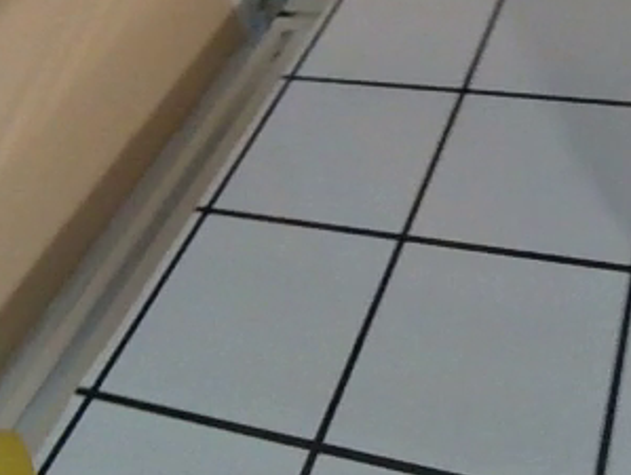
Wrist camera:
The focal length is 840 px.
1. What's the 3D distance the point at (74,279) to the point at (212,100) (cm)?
I'd say 14.4 cm.
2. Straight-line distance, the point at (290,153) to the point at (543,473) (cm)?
About 20.7 cm, straight-line.
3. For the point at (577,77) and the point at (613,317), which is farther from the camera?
the point at (577,77)
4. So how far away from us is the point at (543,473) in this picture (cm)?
About 27.9 cm.
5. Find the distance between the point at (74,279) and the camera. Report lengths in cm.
Around 40.7 cm.
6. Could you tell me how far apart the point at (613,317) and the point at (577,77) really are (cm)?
Around 14.8 cm.
